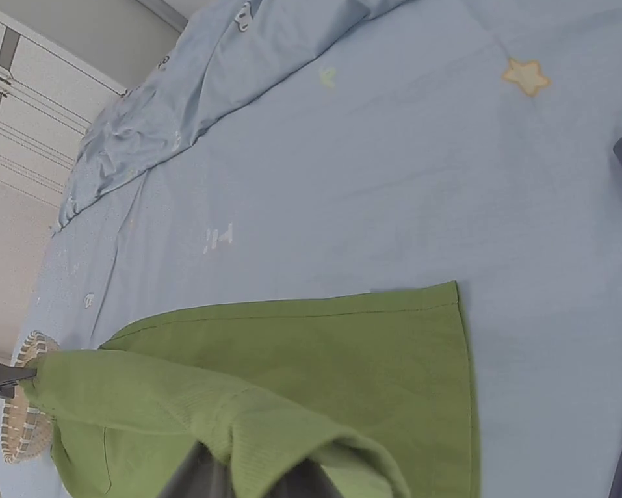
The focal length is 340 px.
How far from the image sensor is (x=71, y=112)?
117.6 cm

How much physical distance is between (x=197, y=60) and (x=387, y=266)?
0.524 metres

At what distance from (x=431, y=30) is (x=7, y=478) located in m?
1.289

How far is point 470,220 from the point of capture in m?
0.218

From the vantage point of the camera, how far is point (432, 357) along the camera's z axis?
19.5 centimetres

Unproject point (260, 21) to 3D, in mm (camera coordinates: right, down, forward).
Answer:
(-61, -331, 432)

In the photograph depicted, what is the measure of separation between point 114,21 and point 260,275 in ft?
4.655

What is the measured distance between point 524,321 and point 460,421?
6.4 cm

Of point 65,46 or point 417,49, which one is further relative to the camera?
point 65,46

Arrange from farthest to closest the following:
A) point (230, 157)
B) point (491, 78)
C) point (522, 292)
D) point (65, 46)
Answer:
point (65, 46) → point (230, 157) → point (491, 78) → point (522, 292)

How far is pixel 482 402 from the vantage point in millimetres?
172

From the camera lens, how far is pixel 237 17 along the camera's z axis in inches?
18.34

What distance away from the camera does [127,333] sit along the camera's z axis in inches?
15.60

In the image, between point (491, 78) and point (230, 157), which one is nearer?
point (491, 78)

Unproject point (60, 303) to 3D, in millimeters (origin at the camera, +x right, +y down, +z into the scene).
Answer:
(-641, 145, 710)

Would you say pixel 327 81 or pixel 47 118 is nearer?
pixel 327 81

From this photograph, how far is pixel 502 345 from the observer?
7.02 inches

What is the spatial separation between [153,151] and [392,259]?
0.546 metres

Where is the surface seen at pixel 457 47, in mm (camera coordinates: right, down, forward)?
(138, -178, 274)

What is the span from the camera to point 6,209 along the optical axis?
1849 millimetres

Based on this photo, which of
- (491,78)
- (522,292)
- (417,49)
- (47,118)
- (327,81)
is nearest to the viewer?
(522,292)

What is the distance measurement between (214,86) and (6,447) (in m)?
0.792

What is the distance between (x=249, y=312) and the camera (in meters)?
0.296
